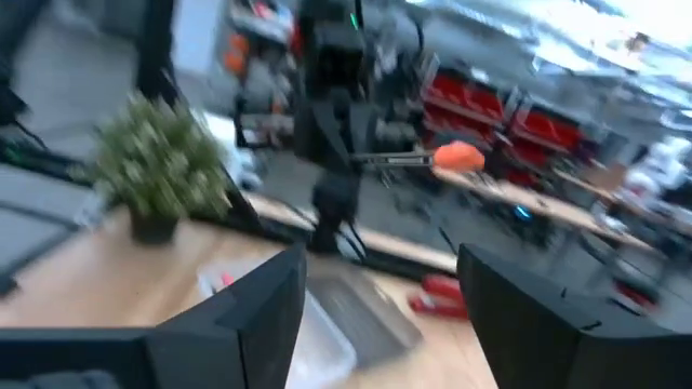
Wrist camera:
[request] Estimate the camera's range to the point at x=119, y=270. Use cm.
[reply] 46.0
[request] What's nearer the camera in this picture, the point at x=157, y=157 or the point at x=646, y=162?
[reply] point at x=157, y=157
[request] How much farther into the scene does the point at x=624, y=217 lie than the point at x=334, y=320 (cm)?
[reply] 242.8
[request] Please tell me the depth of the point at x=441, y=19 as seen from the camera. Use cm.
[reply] 419.1
